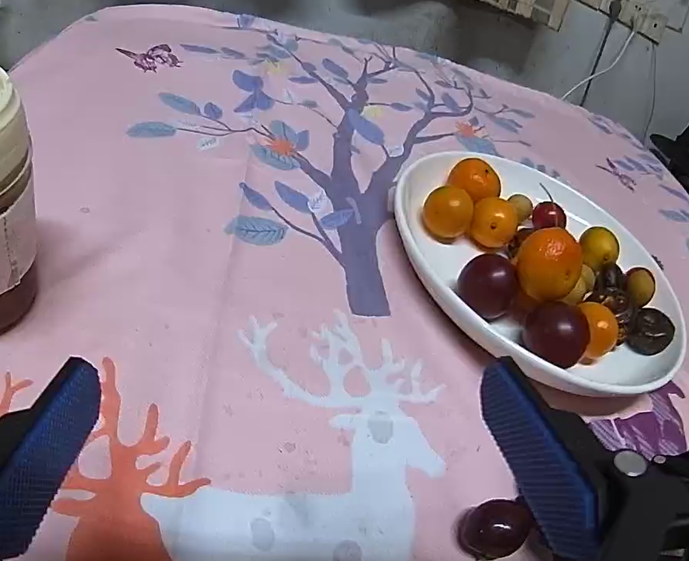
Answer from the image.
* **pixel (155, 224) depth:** 27 centimeters
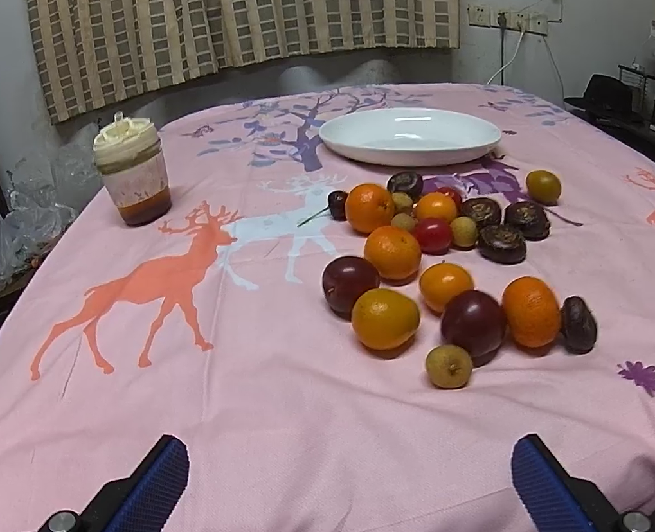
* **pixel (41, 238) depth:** 109 centimeters
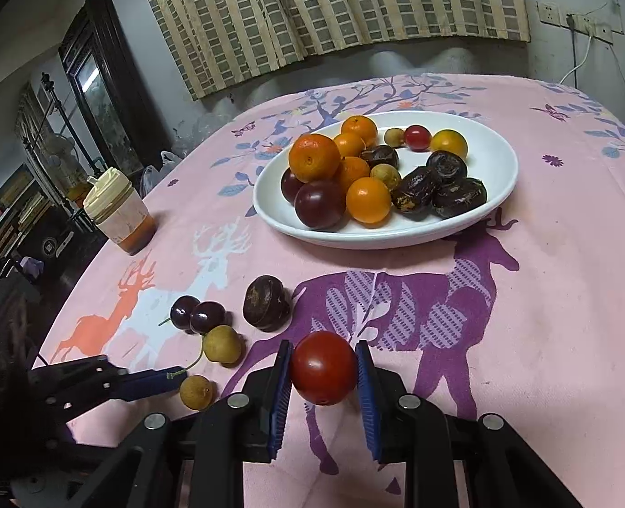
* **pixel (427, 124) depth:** 30 centimeters
